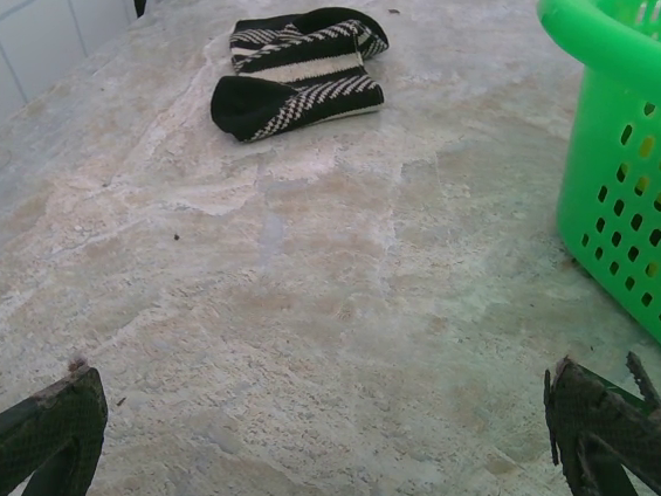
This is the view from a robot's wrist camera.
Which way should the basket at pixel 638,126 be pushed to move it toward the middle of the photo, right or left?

left

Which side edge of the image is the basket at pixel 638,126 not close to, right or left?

left

